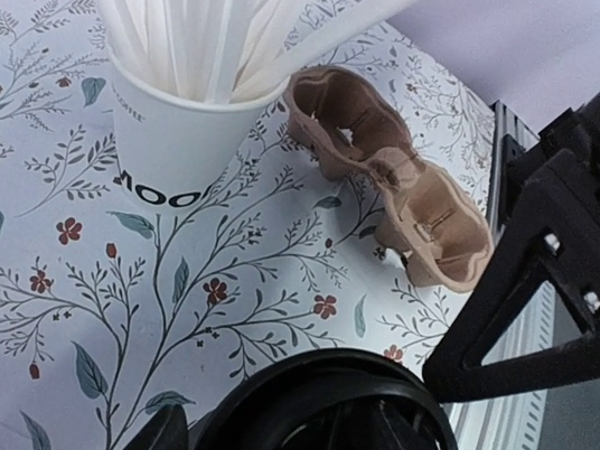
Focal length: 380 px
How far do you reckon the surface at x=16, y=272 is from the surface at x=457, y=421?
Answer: 12 inches or so.
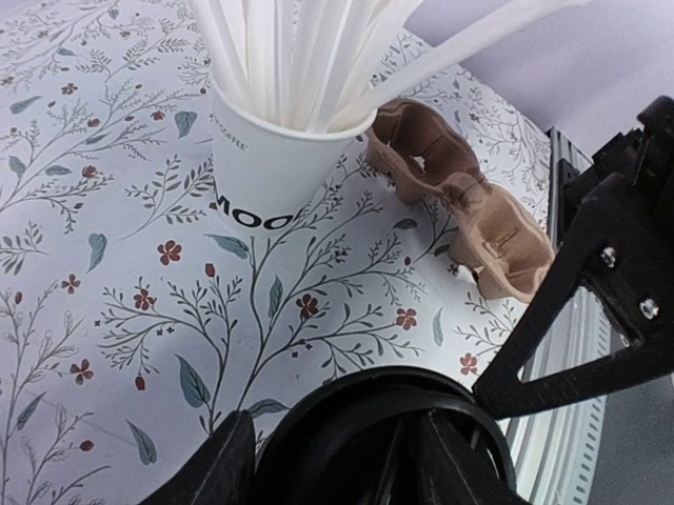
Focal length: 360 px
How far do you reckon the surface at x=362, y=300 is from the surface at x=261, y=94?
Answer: 6 inches or so.
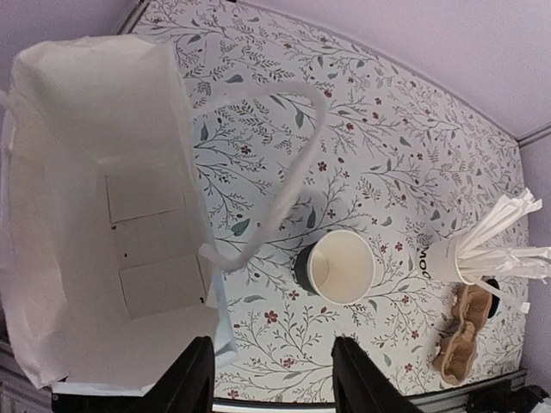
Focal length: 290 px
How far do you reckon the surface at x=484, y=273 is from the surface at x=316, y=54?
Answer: 19 inches or so.
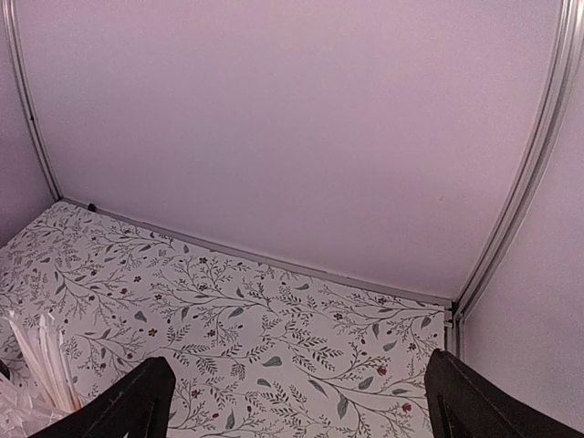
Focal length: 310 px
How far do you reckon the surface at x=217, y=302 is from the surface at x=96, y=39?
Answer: 23 inches or so.
